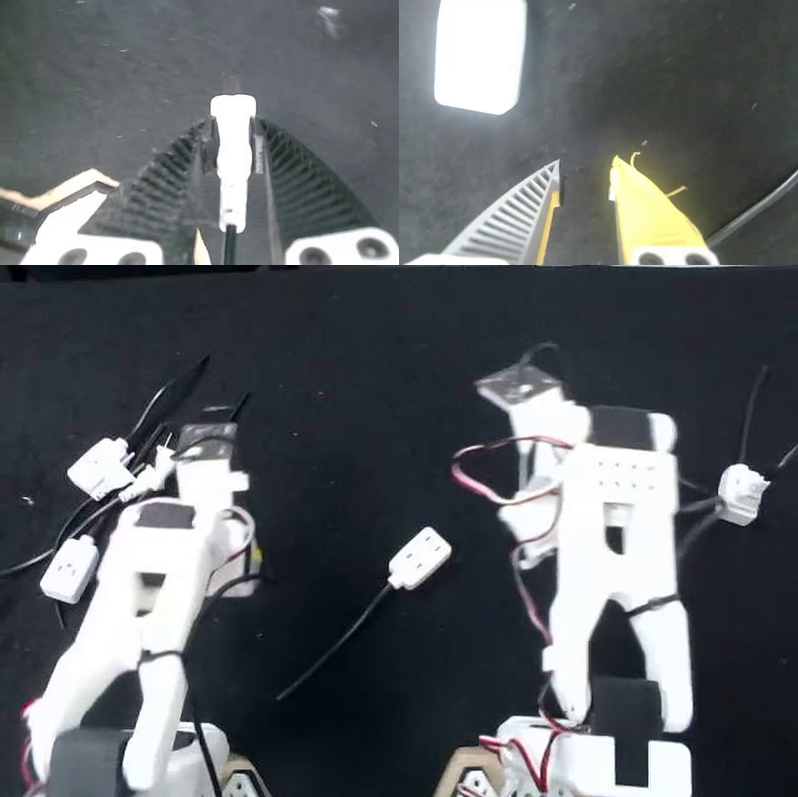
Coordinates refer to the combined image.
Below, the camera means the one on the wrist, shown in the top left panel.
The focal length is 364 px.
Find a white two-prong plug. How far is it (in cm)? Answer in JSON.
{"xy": [232, 112], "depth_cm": 12.8}
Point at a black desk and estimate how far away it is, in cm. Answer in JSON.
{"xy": [386, 38], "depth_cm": 19.3}
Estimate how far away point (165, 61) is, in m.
0.20
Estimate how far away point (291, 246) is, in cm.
7.7
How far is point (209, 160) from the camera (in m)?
0.12
